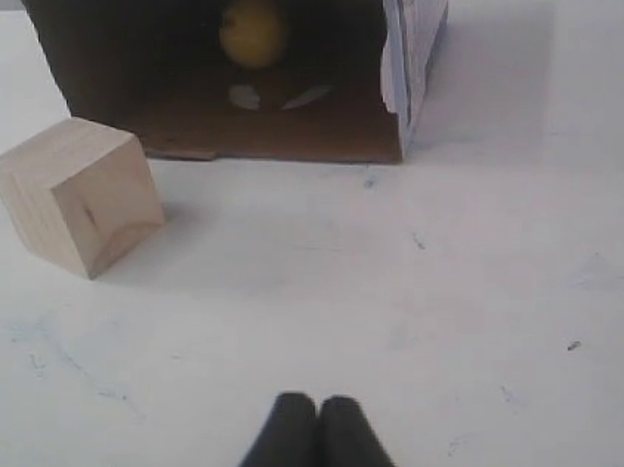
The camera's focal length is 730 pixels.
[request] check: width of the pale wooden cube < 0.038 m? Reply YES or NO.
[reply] NO
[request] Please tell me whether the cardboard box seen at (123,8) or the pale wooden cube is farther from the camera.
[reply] cardboard box
